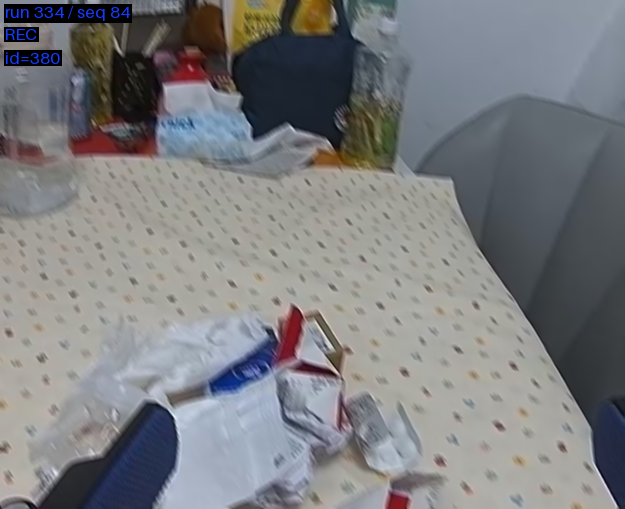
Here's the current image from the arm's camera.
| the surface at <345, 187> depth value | 70 cm. |
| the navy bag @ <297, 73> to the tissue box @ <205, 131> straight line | 19 cm. |
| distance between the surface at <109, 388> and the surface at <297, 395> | 10 cm. |
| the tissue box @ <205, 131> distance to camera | 72 cm. |
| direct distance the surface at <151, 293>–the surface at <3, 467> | 21 cm. |
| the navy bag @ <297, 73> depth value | 80 cm. |
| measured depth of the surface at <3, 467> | 25 cm. |
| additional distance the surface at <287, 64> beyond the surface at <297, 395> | 53 cm. |
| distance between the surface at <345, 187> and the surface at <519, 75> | 74 cm. |
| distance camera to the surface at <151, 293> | 43 cm. |
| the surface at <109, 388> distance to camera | 26 cm. |
